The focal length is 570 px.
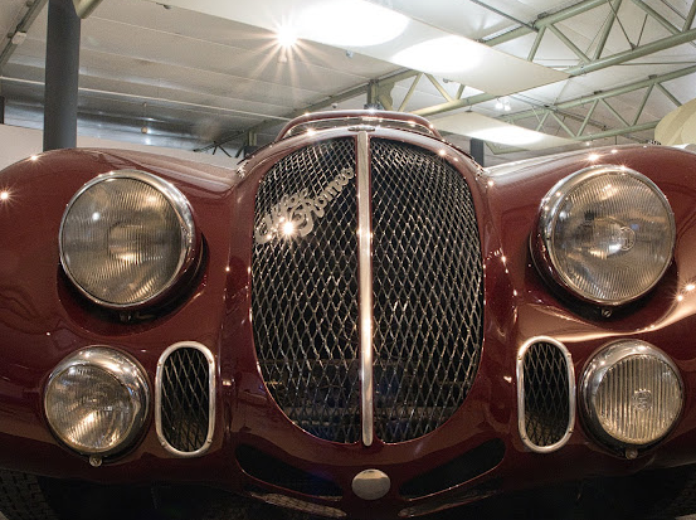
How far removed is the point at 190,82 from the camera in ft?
30.1

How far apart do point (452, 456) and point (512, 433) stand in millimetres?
115

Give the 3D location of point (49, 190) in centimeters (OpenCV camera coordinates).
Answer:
(-62, -14, 118)

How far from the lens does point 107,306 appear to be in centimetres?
104

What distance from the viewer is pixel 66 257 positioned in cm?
104

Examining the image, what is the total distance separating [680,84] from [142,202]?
10171mm

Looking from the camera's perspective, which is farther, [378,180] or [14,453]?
[378,180]

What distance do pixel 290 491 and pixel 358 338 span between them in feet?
0.98

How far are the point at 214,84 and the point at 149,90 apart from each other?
4.02 feet

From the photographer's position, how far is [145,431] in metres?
1.00

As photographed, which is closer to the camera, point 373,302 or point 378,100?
point 373,302

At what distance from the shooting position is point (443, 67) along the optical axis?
6.24 meters

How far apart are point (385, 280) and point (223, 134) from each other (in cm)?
1236

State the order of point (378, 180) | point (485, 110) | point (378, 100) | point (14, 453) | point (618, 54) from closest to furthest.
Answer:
point (14, 453), point (378, 180), point (618, 54), point (378, 100), point (485, 110)

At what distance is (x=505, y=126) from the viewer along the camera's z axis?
9.11m

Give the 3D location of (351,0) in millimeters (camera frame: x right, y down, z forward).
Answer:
(31, -2116, 4640)

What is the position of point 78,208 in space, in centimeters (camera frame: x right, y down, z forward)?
(-50, -10, 105)

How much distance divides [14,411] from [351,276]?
64cm

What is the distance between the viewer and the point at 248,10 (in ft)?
15.9

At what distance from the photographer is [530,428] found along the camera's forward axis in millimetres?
1035

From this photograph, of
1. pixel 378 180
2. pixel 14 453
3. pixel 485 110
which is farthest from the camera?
pixel 485 110

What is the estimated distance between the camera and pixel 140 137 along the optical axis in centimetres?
1284

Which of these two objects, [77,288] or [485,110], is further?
[485,110]
